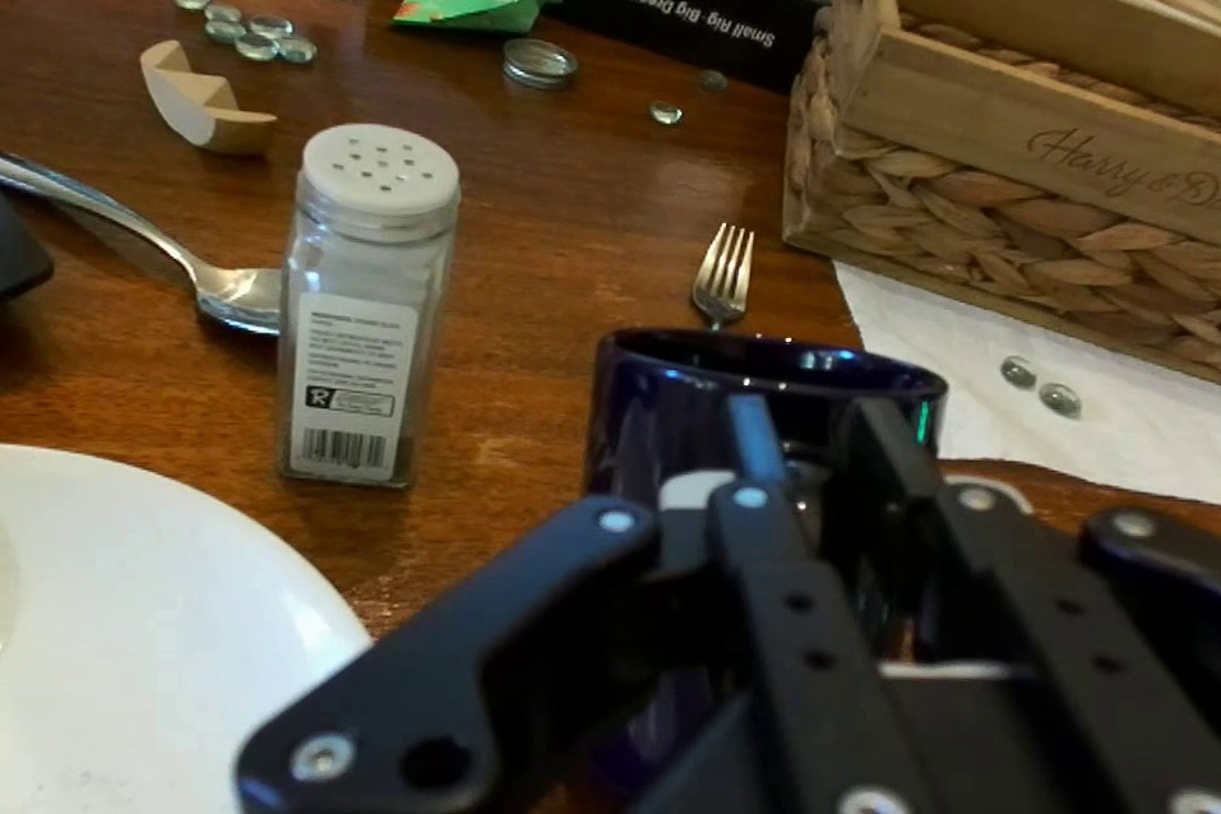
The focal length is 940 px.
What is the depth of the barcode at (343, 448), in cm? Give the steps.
True span ≈ 2.4 cm
Edges: (302, 443), (384, 454)
Span in pixels = sqrt((384 - 302)^2 + (454 - 443)^2) = 83 px
Distance from the camera = focal length * true span / span in pixels = 940 * 2.4 / 83 = 27.2 cm
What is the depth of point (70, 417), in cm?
28.9
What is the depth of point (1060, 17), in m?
0.559
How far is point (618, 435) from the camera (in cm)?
19.0
